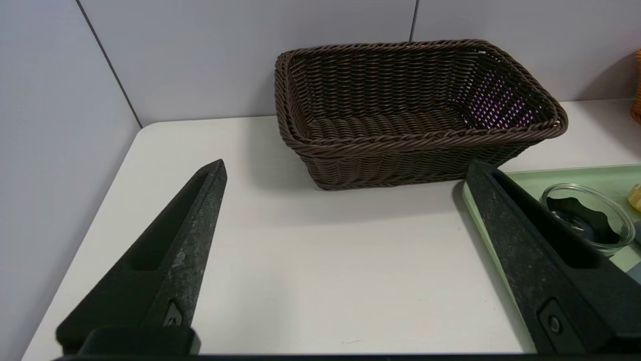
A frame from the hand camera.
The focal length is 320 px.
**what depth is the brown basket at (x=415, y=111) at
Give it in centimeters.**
48.6

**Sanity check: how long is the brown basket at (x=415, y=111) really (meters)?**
0.298

